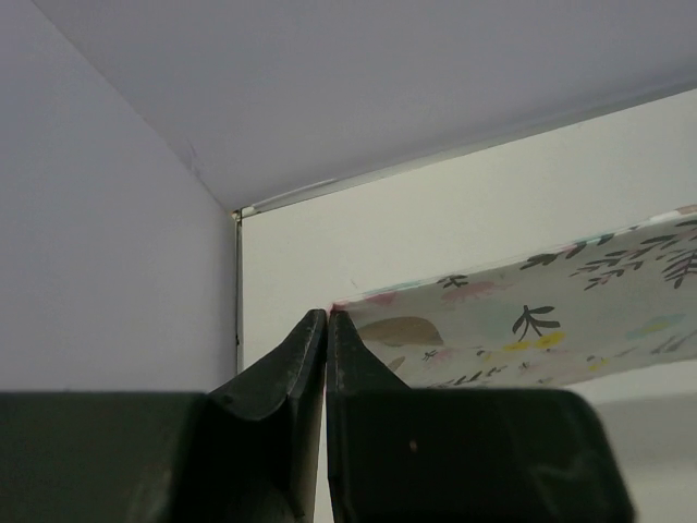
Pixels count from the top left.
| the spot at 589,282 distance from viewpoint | 15.4 centimeters |
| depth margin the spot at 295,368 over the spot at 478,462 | 6.0 centimeters |
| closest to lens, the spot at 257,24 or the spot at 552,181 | The spot at 257,24 |
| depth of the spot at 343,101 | 63.3 centimeters |
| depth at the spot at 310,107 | 63.4 centimeters |
